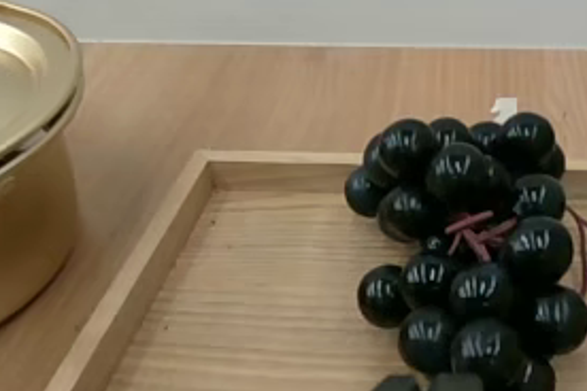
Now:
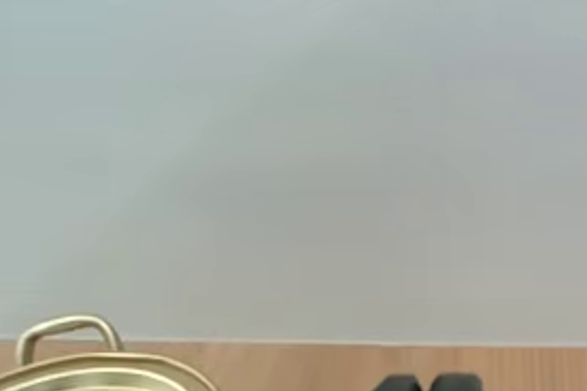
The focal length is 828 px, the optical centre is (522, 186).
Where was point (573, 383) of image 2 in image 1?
[529, 82]
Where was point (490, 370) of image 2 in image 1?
[431, 69]
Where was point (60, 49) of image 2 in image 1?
out of view
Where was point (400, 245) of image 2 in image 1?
out of view
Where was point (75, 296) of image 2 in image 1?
out of view
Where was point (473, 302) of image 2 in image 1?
out of view
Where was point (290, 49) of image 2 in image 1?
out of view
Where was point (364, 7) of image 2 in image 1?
out of view
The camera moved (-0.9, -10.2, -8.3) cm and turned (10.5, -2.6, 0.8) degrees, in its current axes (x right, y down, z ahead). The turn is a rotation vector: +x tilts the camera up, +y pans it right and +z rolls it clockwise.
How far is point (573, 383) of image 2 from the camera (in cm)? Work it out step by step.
Match in image 1: (529, 82)
Lens distortion: small
Without the rotation = (529, 82) rotated by (-10.5, 2.6, -0.8) degrees = (566, 234)
Disparity in y = 234 − 383 = -149 px
Pixels from centre = 234 − 186 = 48 px
Depth = (focal length × move down − pixels from centre × move ahead) / disparity = (828 × (-10.2) − 48 × (-8.3)) / (-149) = (-8445.6 − (-398.4)) / (-149) = -8047.2 / (-149) = 54.0 cm
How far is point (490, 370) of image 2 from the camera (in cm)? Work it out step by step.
Match in image 1: (431, 69)
Lens distortion: small
Without the rotation = (431, 69) rotated by (-10.5, 2.6, -0.8) degrees = (469, 223)
Disparity in y = 223 − 370 = -147 px
Pixels from centre = 223 − 186 = 37 px
Depth = (focal length × move down − pixels from centre × move ahead) / disparity = (828 × (-10.2) − 37 × (-8.3)) / (-147) = (-8445.6 − (-307.1)) / (-147) = -8138.5 / (-147) = 55.4 cm
